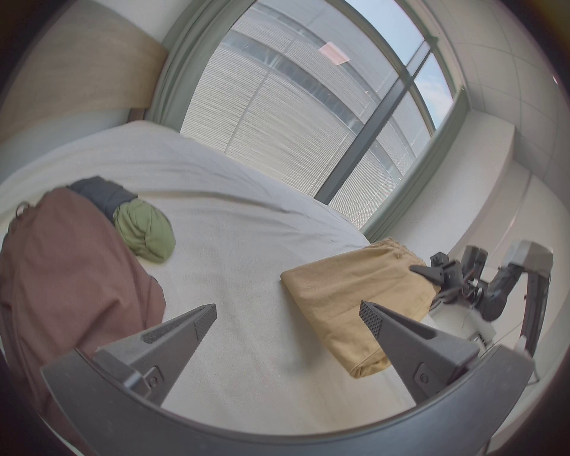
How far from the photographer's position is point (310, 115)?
3.486 feet

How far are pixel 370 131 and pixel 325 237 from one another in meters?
1.179

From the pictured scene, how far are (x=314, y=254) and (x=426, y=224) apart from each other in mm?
1846

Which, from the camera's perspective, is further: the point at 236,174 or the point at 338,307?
the point at 236,174

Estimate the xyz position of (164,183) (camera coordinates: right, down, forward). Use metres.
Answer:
(-0.338, -0.126, 0.352)

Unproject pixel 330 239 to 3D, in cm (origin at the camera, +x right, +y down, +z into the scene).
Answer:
(22.6, 5.3, 74.2)

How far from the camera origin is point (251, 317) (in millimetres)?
236

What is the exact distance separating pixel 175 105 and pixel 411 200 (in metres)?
2.472

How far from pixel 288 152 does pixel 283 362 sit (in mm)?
1319

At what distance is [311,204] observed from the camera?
1118 millimetres

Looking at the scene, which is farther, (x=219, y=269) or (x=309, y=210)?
(x=309, y=210)

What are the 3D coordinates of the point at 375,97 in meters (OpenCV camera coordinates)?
(0.853, -1.238, 1.047)

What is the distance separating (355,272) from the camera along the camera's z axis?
0.252 meters

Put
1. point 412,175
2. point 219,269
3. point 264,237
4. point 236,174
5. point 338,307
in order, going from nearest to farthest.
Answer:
point 338,307 → point 219,269 → point 264,237 → point 236,174 → point 412,175

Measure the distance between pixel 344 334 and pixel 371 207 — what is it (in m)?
1.825

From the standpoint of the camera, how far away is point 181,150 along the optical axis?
0.589 metres

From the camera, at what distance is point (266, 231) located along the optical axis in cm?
47.2

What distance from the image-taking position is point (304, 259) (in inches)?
18.41

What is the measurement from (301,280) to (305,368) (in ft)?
0.538

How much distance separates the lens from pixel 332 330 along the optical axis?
183 mm

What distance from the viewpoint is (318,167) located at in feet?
4.481

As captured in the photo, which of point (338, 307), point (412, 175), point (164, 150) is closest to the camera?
point (338, 307)

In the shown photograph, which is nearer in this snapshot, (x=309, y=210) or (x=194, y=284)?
(x=194, y=284)
